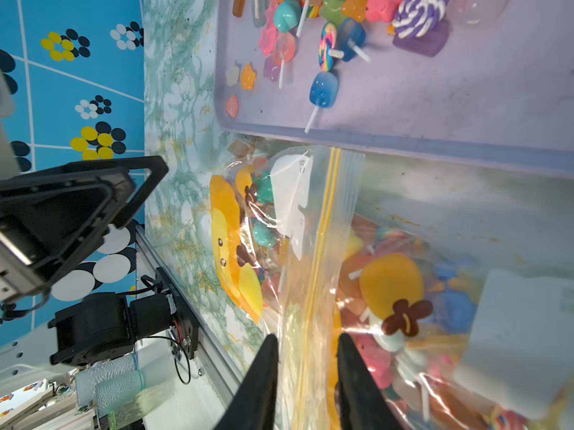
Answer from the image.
Is the camera more than 8 cm away from point (x=441, y=170)? (Y/N) -> Y.
Is the camera more than 6 cm away from point (x=268, y=357)? (Y/N) -> Y.
Is the camera more than 14 cm away from point (x=223, y=381)? (Y/N) -> Y.
Is the camera more than 4 cm away from point (x=253, y=379)? (Y/N) -> Y.
Is the camera more than 35 cm away from point (x=106, y=398)? (Y/N) -> Y.
Is the camera more than 4 cm away from point (x=558, y=129)? (Y/N) -> Y.
Give me the depth of point (x=55, y=107). -> About 52.0 cm.
